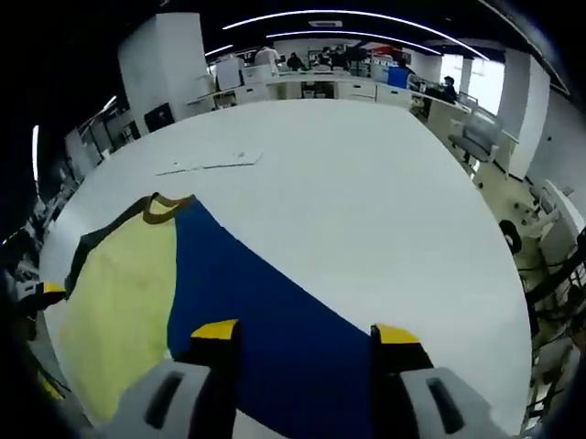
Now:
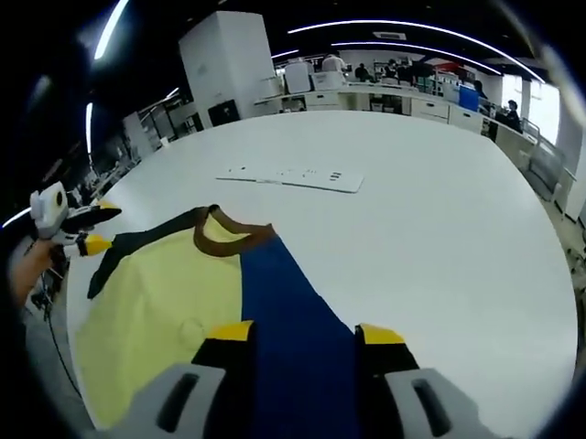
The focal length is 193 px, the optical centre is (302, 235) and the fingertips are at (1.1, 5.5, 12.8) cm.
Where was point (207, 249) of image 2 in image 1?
[153, 221]
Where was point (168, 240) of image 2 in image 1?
[125, 226]
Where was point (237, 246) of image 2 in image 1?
[173, 212]
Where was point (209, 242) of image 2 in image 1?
[154, 216]
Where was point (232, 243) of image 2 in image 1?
[169, 212]
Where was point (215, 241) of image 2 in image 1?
[159, 214]
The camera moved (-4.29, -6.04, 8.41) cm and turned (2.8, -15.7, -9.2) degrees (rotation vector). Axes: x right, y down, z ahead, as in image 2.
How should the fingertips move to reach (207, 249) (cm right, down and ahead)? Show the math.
Match in image 1: (153, 221)
Lens distortion: too large to triangulate
Estimated depth ≈ 22.1 cm
Right of the camera ≈ -11.9 cm
Down from the camera ≈ 1.7 cm
Offset = (right, down, depth) - fingertips = (-11.9, 1.7, 22.1) - (1.1, 5.5, 12.8) = (-13.0, -3.8, 9.3) cm
Would closing now pinch that exact spot? no
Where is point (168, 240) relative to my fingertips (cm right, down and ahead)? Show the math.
Match in image 1: (125, 226)
Lens distortion: too large to triangulate
Estimated depth ≈ 25.4 cm
Right of the camera ≈ -21.2 cm
Down from the camera ≈ 0.9 cm
Offset = (right, down, depth) - fingertips = (-21.2, 0.9, 25.4) - (1.1, 5.5, 12.8) = (-22.3, -4.6, 12.6) cm
Would closing now pinch that exact spot? no
